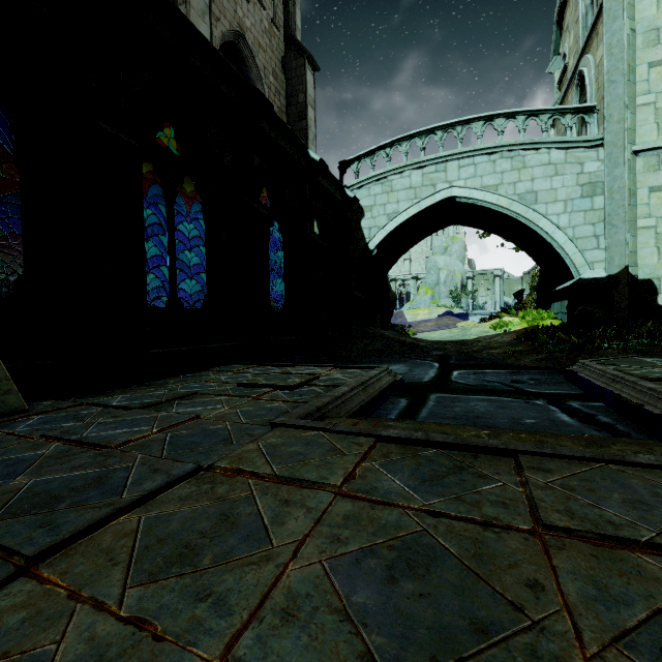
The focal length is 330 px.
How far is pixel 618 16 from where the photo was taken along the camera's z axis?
981 centimetres

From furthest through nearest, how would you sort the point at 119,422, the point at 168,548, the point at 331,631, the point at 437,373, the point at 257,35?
the point at 257,35
the point at 437,373
the point at 119,422
the point at 168,548
the point at 331,631

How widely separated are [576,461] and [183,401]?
11.1 feet

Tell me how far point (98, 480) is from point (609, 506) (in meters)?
2.33

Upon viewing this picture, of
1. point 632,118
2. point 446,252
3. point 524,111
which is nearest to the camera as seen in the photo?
point 632,118

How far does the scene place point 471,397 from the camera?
4637 millimetres

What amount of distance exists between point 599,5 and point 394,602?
17.0 meters

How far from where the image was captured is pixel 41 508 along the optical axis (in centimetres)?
143

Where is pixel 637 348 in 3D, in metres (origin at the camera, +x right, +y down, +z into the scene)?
(6.07, 0.34, 6.55)

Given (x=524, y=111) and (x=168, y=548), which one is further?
(x=524, y=111)

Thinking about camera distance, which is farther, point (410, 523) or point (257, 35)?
point (257, 35)

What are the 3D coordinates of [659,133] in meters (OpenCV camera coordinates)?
(9.70, -5.82, 9.78)

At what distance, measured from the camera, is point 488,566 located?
108 centimetres

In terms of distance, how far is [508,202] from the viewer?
11547 mm

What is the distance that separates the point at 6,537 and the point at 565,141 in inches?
580

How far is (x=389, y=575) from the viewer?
1.05m

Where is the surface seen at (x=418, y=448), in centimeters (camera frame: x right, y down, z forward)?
(55, 73, 206)

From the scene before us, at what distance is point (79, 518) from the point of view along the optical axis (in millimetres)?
1347

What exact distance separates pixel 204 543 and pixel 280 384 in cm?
279

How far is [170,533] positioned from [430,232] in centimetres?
1612

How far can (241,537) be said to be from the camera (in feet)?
4.14

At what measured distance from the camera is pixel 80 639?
858 mm
